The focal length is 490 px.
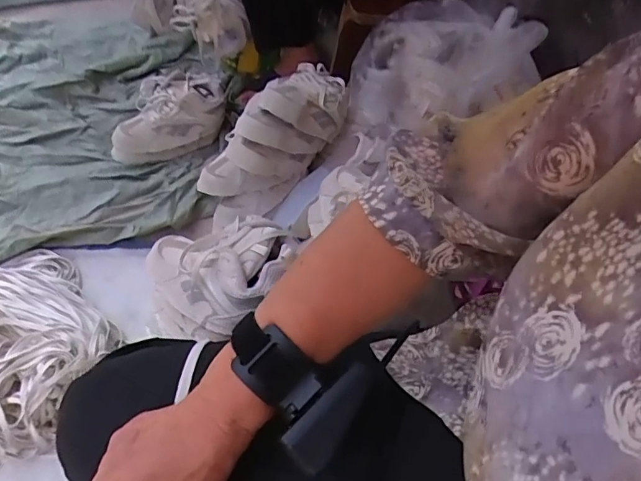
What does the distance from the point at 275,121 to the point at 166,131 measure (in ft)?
1.12

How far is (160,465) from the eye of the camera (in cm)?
28.0

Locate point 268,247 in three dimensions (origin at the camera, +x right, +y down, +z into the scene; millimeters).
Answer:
(-60, 8, 567)

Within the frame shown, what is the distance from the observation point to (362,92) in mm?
1020

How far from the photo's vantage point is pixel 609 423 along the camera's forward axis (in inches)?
7.28

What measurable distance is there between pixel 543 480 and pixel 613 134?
0.482 ft

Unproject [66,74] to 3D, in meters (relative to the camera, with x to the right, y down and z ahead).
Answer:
(-0.593, -0.386, 1.139)

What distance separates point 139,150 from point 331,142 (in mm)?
414

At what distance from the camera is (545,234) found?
23.1cm

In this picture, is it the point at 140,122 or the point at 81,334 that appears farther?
the point at 140,122

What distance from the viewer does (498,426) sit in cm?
22.5

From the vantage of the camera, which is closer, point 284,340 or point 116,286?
point 284,340

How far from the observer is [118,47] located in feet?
4.11

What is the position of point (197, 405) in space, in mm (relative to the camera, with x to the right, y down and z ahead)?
(-73, 98, 291)

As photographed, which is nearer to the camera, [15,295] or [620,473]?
[620,473]

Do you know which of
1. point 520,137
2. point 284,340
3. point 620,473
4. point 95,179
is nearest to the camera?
point 620,473

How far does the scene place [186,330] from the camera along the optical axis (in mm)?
598

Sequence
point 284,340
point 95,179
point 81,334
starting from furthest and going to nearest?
point 95,179, point 81,334, point 284,340

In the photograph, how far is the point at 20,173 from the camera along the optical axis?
0.99 meters

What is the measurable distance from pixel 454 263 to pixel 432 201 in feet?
0.17

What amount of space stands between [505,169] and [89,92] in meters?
1.12

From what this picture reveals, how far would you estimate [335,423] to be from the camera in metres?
0.29

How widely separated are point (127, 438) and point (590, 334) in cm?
26.6
